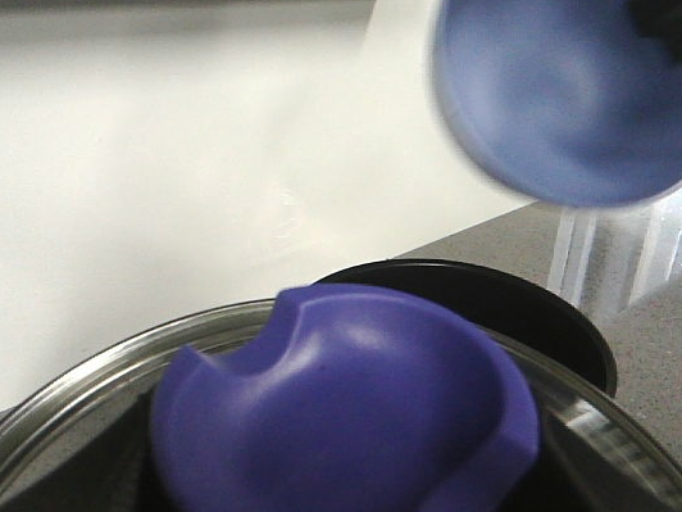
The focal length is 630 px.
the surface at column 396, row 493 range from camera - 0.101 metres
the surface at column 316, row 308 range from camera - 0.117 metres
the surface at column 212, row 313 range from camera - 0.187 metres
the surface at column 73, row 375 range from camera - 0.158 metres
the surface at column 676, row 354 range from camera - 0.550 metres
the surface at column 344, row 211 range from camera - 0.610 metres
